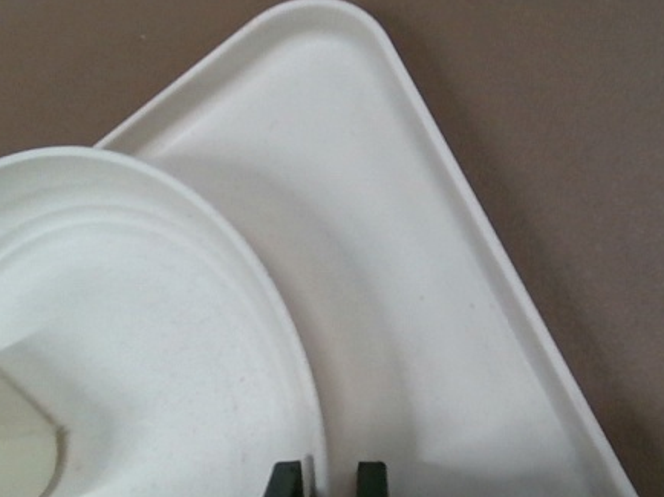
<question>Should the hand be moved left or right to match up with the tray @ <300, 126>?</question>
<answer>left</answer>
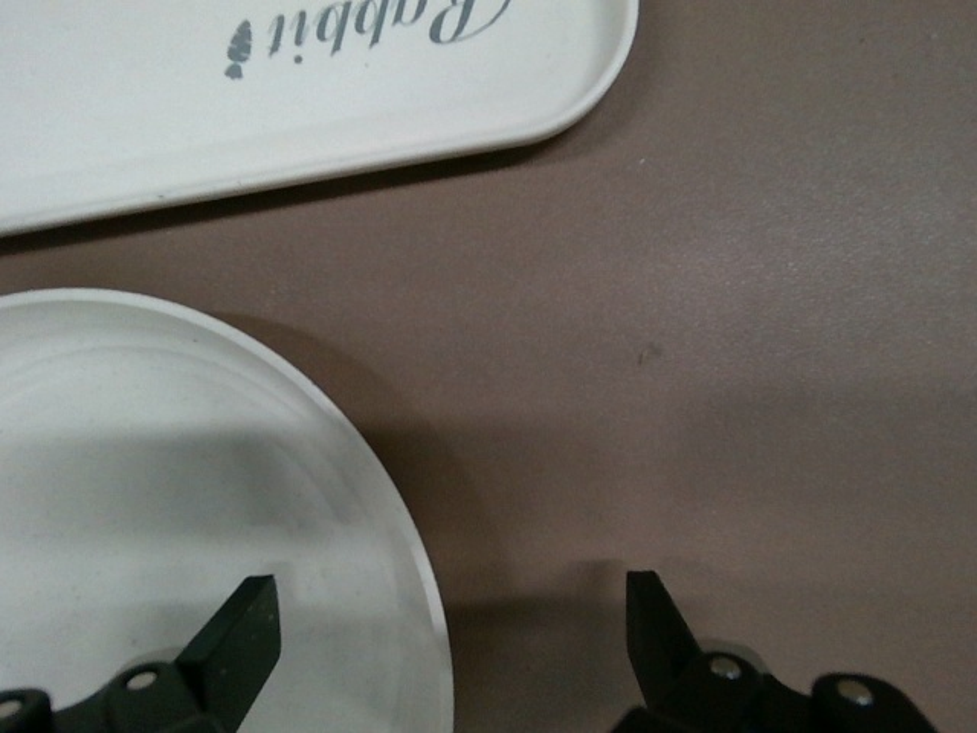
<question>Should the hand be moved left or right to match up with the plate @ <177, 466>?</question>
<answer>left</answer>
